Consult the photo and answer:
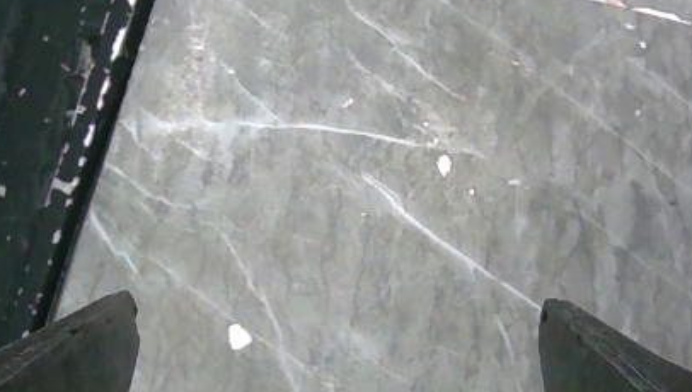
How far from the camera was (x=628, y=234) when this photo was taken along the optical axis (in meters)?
0.293

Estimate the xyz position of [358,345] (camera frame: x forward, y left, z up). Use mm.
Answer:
(289, -5, -59)

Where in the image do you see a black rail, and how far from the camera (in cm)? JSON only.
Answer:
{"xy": [0, 111], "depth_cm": 30.6}

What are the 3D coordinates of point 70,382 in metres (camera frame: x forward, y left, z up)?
(0.117, 0.044, -0.030)

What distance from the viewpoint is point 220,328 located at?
0.956ft

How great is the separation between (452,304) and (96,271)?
0.143m

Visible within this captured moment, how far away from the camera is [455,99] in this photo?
303 mm

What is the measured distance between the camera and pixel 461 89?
30.4 cm

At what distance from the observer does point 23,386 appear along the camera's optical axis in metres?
0.101

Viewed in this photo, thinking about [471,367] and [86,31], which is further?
[86,31]

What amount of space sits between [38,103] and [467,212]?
181 mm

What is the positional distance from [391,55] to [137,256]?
13.1 centimetres

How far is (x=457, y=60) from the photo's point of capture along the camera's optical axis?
306 mm

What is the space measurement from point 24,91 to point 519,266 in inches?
8.41

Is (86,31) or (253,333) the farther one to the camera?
(86,31)

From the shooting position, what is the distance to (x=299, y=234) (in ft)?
0.973

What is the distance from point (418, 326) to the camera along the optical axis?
0.950 ft
